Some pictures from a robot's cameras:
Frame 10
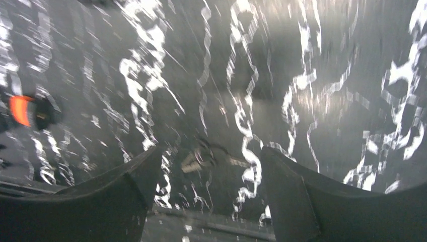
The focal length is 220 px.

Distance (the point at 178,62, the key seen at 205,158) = 12.2 cm.
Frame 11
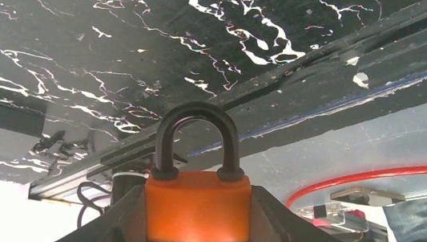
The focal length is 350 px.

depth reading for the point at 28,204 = 71.8 cm.
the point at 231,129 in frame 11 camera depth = 13.7 cm.
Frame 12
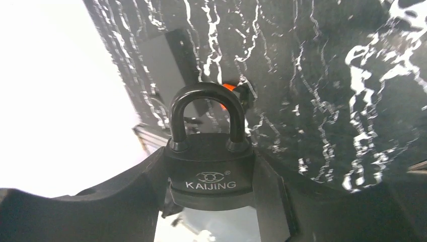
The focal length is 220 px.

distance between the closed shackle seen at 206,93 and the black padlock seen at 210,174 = 4.9 cm.
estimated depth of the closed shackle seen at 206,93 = 11.8 cm.
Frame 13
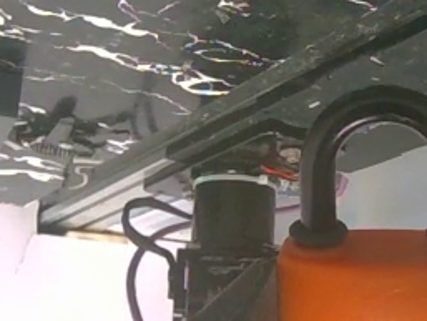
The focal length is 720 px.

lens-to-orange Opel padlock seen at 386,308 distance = 13.0 cm.
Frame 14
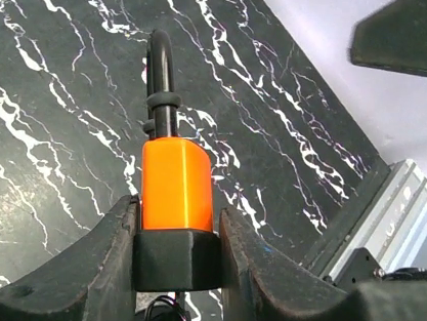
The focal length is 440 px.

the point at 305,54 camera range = 63.6 cm.
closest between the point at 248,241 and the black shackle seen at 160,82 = The point at 248,241.
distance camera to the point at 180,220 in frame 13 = 70.4 cm.
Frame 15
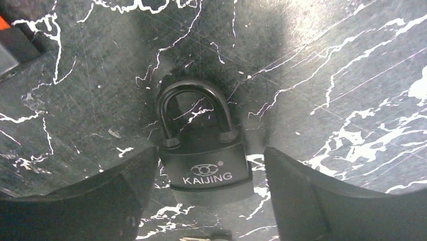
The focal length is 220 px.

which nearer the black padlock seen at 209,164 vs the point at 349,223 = The point at 349,223.
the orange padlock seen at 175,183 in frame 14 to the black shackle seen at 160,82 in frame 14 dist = 3.3 cm.
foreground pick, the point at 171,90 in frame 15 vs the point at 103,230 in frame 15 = The point at 103,230 in frame 15.
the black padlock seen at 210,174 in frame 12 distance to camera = 13.2 cm.
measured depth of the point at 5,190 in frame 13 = 69.6 cm.
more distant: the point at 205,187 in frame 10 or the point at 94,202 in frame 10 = The point at 205,187 in frame 10.
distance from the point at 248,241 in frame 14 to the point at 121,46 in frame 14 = 40.5 cm.
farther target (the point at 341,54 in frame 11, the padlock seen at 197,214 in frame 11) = The point at 341,54 in frame 11.
